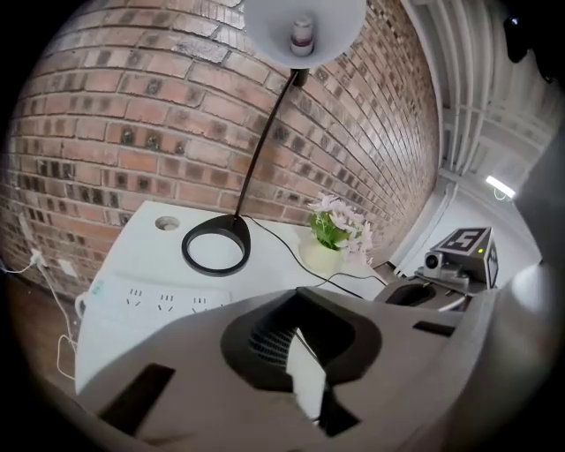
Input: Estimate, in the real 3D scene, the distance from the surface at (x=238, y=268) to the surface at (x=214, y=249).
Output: approx. 7.3 cm
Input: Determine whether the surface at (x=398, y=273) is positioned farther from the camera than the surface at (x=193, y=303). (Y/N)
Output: Y
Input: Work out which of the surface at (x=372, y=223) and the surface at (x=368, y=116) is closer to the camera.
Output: the surface at (x=368, y=116)
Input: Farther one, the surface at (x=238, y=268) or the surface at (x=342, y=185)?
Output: the surface at (x=342, y=185)
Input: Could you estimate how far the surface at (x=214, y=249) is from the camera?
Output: approx. 25.5 cm
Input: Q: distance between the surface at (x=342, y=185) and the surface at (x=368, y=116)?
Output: approx. 33.8 cm
